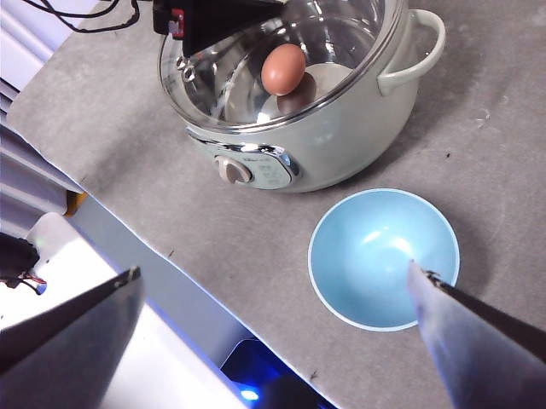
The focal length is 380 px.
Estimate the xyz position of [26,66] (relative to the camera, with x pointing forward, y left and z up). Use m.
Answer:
(1.307, 0.859, 0.468)

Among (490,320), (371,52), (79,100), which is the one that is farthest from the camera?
(79,100)

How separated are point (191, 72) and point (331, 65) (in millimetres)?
170

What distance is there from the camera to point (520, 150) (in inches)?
14.29

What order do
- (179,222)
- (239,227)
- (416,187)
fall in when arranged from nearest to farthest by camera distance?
1. (416,187)
2. (239,227)
3. (179,222)

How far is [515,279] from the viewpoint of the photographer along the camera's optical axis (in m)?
0.323

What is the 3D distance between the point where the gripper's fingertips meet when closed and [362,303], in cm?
22.5

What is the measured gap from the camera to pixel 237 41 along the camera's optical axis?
427mm

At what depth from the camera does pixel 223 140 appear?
1.133 ft

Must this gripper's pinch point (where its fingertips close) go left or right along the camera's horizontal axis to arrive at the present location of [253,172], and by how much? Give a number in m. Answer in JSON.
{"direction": "left", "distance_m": 0.025}

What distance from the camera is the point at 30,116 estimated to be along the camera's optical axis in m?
0.700

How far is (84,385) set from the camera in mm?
96

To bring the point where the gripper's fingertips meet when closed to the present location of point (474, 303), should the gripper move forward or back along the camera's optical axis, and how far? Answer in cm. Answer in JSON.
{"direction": "back", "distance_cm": 2.8}

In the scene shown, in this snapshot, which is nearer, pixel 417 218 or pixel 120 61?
pixel 417 218

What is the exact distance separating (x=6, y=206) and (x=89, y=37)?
978 millimetres

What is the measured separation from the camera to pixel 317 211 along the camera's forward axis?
415mm

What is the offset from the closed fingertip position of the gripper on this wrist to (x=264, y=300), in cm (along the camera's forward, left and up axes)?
(26.3, 1.6, -7.4)

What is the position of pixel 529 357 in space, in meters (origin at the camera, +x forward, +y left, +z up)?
(0.081, -0.052, -0.032)

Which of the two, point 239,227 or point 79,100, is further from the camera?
point 79,100

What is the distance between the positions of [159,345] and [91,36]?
616mm

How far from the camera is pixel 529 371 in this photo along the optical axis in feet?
0.265

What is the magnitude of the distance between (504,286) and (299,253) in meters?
0.186

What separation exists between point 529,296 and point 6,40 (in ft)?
4.984

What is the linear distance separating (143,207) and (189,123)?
0.195 metres

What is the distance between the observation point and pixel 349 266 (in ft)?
1.189

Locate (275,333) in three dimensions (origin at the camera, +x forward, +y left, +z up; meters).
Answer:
(0.378, 0.005, -0.128)

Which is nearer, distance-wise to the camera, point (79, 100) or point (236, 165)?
point (236, 165)
